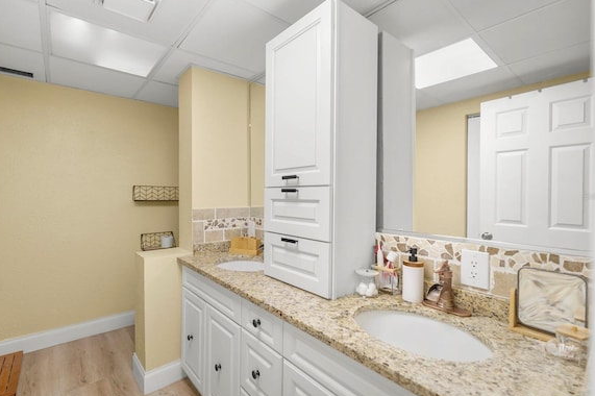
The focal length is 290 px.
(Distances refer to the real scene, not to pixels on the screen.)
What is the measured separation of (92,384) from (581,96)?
3.10 metres

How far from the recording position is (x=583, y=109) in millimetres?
946

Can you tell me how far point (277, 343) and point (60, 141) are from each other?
106 inches

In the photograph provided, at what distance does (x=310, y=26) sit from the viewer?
1.36 metres

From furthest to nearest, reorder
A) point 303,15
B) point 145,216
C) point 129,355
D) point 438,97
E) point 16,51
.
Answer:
point 145,216, point 129,355, point 16,51, point 303,15, point 438,97

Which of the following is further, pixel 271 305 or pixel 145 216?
pixel 145 216

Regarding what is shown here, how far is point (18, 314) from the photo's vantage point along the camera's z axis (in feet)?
7.81

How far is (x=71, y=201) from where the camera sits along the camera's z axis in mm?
2614

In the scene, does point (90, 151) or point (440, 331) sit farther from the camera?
point (90, 151)

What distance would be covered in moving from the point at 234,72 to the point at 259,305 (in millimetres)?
1870

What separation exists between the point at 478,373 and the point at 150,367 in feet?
6.78

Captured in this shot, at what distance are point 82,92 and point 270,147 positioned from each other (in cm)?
221

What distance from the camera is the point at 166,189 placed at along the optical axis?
310 cm

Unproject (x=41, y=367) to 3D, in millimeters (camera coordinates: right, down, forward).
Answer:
(-1996, 1314, 2212)

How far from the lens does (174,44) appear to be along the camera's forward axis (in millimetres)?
1913

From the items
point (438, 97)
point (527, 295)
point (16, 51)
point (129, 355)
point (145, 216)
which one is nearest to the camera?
point (527, 295)

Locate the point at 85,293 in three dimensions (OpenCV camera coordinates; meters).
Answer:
(-2.00, 0.90, 2.70)

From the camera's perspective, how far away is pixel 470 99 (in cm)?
121

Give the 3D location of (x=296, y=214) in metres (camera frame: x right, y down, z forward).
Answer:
(-0.01, 0.08, 1.47)

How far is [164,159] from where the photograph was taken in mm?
3141

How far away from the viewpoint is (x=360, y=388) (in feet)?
2.92

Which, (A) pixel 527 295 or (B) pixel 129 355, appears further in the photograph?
(B) pixel 129 355

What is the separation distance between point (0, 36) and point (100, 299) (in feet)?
7.35
